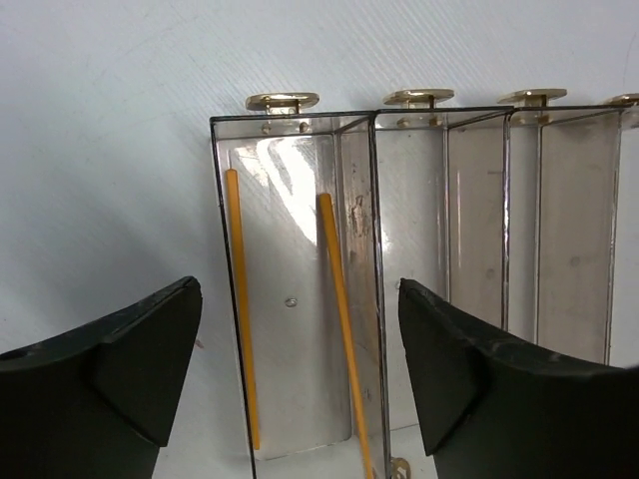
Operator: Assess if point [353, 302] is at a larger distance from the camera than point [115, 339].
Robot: Yep
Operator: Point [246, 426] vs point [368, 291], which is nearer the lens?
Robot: Point [368, 291]
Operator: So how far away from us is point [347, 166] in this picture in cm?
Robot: 23.7 cm
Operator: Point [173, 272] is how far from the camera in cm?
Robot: 24.3 cm
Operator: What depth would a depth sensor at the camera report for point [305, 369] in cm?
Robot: 27.2 cm
